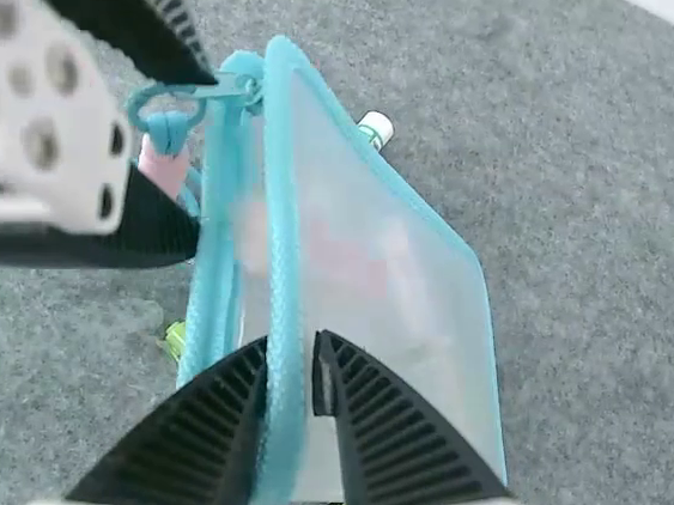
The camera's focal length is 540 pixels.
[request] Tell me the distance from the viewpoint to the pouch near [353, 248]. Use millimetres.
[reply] 208
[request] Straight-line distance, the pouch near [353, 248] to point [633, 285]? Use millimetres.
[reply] 219
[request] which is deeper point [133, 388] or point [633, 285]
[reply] point [633, 285]
